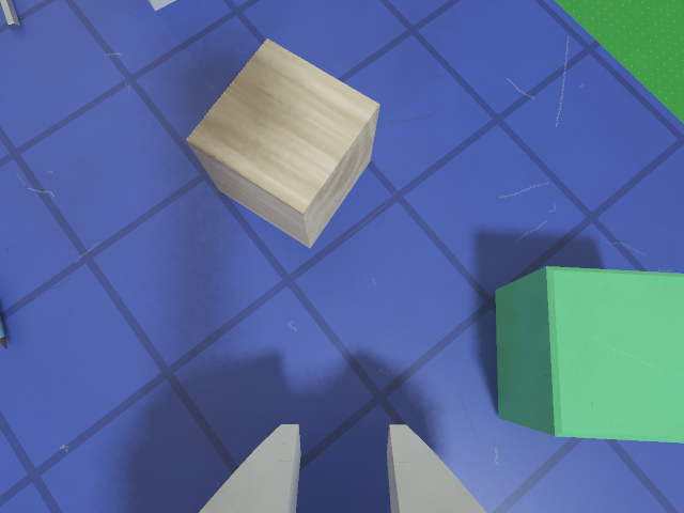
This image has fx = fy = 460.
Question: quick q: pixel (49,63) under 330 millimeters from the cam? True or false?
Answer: true

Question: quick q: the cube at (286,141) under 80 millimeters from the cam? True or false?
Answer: false

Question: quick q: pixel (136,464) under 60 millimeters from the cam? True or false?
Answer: false

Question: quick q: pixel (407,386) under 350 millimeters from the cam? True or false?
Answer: true

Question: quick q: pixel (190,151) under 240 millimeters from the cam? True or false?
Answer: true

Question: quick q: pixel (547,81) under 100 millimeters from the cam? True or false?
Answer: false

